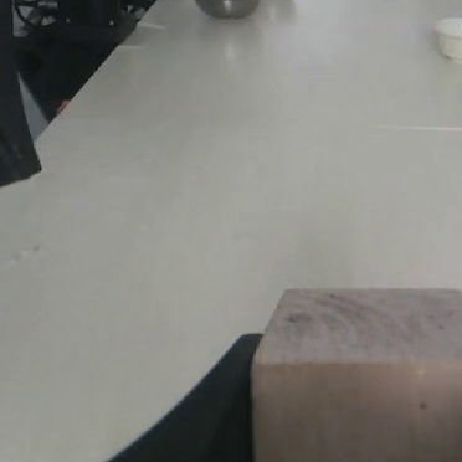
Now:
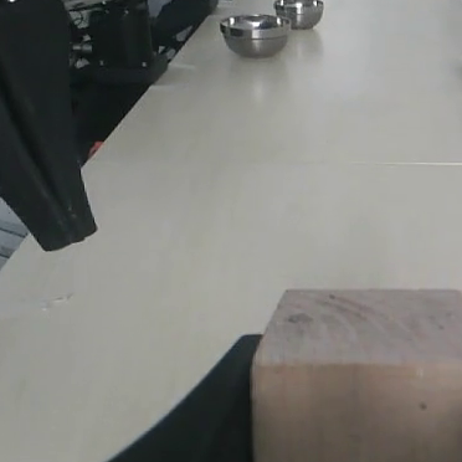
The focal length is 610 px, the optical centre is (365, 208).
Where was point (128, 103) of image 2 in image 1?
[96, 63]
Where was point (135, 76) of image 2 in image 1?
[103, 34]
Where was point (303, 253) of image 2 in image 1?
[270, 213]
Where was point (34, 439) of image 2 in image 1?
[1, 386]
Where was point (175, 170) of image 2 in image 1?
[143, 130]
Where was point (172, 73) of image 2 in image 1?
[140, 33]
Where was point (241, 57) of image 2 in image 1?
[212, 18]
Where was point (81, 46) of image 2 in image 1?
[46, 2]
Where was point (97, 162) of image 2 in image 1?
[63, 121]
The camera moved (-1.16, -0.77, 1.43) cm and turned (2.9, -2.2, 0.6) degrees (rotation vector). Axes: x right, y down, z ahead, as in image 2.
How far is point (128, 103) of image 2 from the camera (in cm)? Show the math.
Match in image 1: (96, 63)
Lens distortion: small
Corrected for the turn = (96, 63) rotated by (-2.9, 2.2, -0.6) degrees = (125, 100)
Shift in x = 125 − 128 = -3 px, too small to triangulate
Depth by eye ≈ 111.0 cm
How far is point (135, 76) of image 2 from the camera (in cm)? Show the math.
Match in image 1: (103, 34)
Lens distortion: small
Corrected for the turn = (103, 34) rotated by (-2.9, 2.2, -0.6) degrees = (132, 72)
Shift in y = 72 − 76 = -4 px, too small to triangulate
Depth by eye ≈ 109.4 cm
